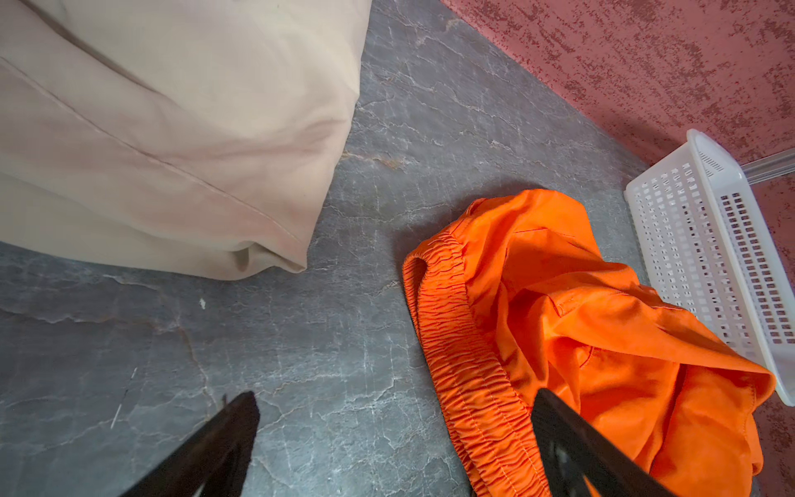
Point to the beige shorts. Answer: (150, 129)
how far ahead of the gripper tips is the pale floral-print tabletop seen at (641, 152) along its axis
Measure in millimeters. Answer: I don't see any pale floral-print tabletop in this image.
